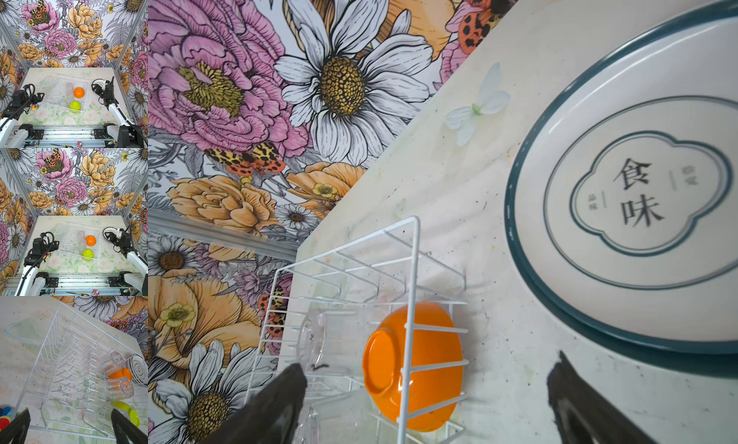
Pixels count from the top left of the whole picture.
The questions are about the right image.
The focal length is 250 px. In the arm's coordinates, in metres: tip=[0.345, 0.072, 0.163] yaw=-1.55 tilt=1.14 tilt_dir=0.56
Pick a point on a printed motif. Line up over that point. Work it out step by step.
Printed motif: at (654, 200)
Spot straight below the gripper: (573, 366)
Gap right in the image ≈ 0.079 m
Gap up in the image ≈ 0.088 m
Image right, in the arm's axes = (cos(yaw), sin(yaw)) = (cos(-1.55), sin(-1.55)) = (0.021, -1.000)
Image up, in the arm's axes = (-sin(yaw), cos(yaw)) = (1.000, 0.021)
Move = gap right * image right + gap up * image up = 0.079 * (0.021, -1.000) + 0.088 * (1.000, 0.021) = (0.090, -0.077) m
New position = tip + move = (0.345, 0.072) + (0.090, -0.077) = (0.435, -0.005) m
Length of the move = sqrt(0.090^2 + (-0.077)^2) = 0.118 m
Lined up before moving (within 0.02 m)? 0.118 >= 0.02, so no
